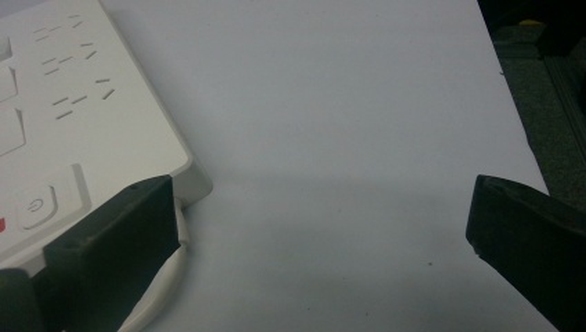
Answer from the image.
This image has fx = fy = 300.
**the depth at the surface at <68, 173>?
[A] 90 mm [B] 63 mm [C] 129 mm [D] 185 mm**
C

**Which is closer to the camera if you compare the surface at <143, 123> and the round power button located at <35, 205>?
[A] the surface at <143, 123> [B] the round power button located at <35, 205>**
B

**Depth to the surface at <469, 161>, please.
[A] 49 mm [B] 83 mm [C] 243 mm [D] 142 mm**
D

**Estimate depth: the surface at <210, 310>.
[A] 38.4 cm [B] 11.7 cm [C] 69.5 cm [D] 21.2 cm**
B

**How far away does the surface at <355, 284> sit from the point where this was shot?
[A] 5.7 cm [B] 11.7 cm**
B

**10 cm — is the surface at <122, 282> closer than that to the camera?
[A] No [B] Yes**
B

